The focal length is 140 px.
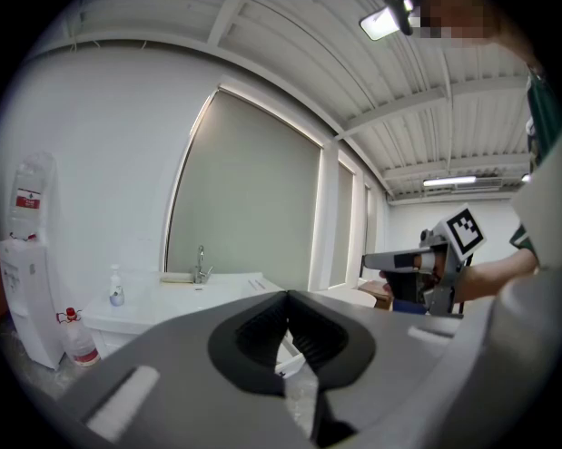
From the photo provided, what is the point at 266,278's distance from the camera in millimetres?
1284

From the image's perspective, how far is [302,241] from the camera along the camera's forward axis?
1.587m

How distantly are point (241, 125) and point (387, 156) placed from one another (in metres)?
2.657

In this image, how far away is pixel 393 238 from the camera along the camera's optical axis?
3.318m

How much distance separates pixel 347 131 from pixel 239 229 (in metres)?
1.896

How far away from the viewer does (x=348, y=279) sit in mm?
2228

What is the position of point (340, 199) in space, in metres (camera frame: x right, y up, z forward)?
(0.952, 0.414, 2.088)

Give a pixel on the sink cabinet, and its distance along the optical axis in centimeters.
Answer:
[194, 299], 67.2 centimeters

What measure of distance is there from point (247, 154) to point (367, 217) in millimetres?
2894

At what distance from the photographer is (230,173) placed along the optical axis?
109.3 cm

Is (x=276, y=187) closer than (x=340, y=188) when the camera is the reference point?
Yes

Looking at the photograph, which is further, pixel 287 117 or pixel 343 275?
pixel 343 275

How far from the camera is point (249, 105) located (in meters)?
1.180

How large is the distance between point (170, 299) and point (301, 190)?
156.4 cm

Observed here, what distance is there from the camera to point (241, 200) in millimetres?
1152

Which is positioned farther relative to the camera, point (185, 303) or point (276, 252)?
point (276, 252)

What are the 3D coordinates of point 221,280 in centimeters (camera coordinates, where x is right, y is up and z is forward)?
(-41.9, -39.2, 86.8)

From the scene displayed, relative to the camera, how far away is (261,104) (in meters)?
1.221
